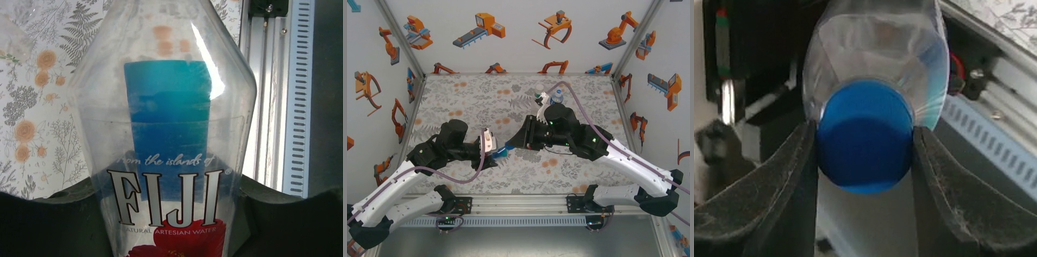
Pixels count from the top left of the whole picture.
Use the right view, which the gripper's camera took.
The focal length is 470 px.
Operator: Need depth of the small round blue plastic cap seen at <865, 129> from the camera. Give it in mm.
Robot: Approx. 135 mm
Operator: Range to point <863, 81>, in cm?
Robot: Approx. 14.3 cm
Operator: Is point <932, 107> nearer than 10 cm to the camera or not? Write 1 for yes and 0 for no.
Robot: 0
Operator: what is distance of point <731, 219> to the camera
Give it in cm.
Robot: Approx. 7.6 cm
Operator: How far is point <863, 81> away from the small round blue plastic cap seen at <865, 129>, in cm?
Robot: Approx. 1.6 cm
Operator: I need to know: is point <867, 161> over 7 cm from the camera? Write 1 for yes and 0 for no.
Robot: 1
